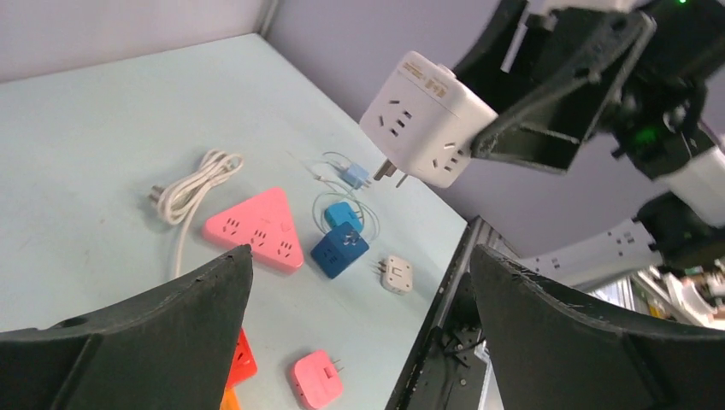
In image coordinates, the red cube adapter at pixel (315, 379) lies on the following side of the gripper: left.
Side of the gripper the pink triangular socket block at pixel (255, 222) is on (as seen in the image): left
